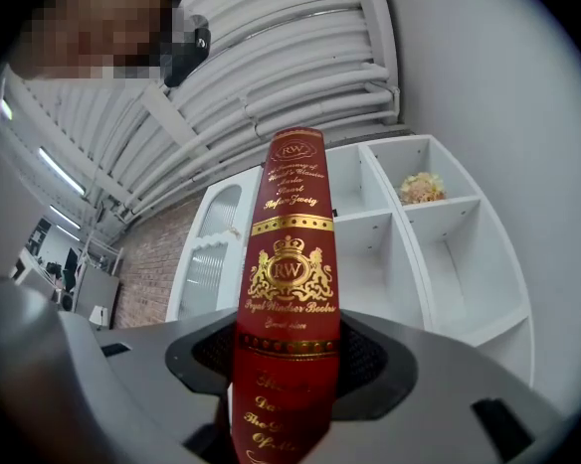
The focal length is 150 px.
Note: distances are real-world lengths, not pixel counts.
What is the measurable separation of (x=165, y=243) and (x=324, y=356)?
1722 mm

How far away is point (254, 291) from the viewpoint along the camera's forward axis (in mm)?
80

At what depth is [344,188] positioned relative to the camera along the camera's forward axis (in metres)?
0.651

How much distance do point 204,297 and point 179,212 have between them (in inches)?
59.97

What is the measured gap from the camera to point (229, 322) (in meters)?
0.076

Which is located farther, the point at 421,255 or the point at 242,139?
the point at 242,139

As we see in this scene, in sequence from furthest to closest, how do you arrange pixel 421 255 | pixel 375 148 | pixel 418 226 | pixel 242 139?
pixel 242 139, pixel 375 148, pixel 418 226, pixel 421 255

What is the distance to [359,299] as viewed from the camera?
1.445ft

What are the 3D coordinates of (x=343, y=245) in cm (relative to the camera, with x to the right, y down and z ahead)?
(16.7, 4.3, 45.4)

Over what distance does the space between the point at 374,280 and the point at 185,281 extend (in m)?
0.636

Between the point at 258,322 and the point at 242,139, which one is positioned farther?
the point at 242,139

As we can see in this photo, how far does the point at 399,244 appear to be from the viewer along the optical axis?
0.964 ft

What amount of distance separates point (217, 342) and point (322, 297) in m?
0.062

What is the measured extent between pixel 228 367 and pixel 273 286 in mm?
62

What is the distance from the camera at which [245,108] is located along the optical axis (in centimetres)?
85.7

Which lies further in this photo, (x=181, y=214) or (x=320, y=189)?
(x=181, y=214)

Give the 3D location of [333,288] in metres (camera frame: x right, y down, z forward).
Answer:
(0.025, 0.033, 0.081)

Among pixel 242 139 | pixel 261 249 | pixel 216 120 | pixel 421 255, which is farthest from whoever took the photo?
pixel 216 120

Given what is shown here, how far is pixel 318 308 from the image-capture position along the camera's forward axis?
0.243 ft

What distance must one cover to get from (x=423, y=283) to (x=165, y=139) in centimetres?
232.9

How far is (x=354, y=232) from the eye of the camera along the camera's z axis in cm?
39.3

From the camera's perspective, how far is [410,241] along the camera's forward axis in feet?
0.876

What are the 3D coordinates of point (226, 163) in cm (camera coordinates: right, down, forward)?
(-57.0, -61.3, 121.9)
